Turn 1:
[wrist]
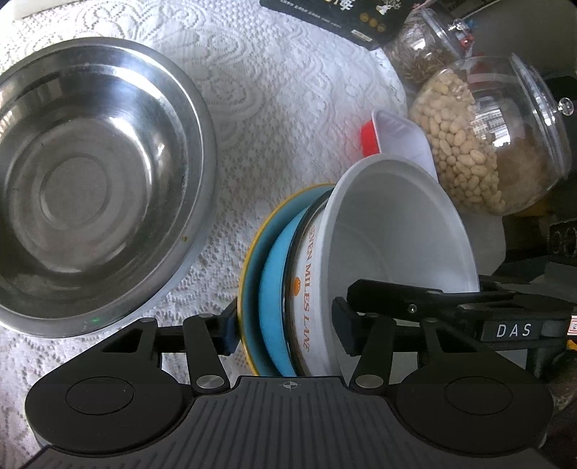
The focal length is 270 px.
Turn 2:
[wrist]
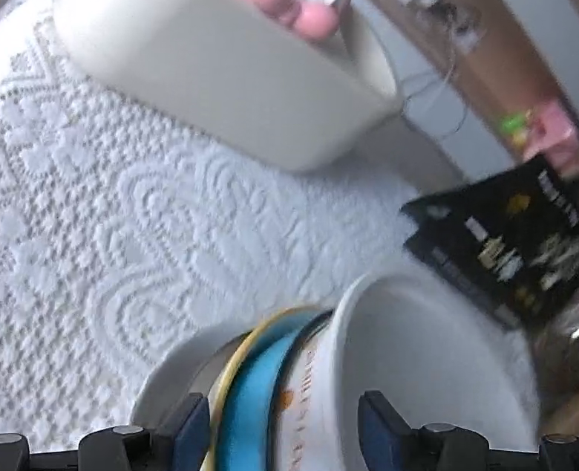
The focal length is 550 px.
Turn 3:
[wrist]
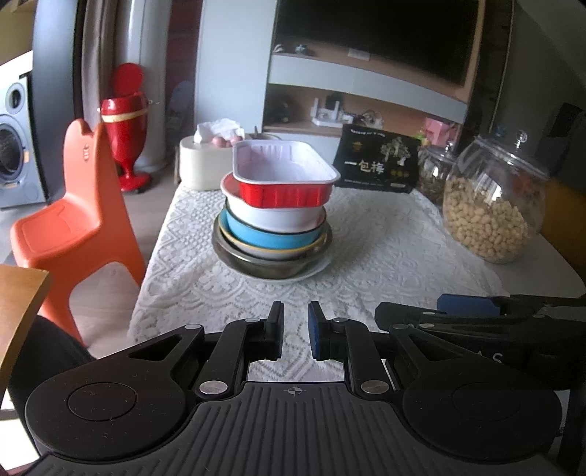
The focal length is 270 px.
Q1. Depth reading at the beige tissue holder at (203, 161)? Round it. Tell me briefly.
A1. The beige tissue holder at (203, 161) sits about 54 centimetres away.

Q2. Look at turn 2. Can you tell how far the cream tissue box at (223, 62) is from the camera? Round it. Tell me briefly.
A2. That's 31 centimetres.

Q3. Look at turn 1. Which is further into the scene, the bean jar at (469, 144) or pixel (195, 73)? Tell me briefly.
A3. The bean jar at (469, 144) is more distant.

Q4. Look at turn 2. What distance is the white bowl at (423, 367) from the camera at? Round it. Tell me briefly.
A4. It's about 18 centimetres away.

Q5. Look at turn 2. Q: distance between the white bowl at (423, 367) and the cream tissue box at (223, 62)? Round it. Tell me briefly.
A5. Approximately 21 centimetres.

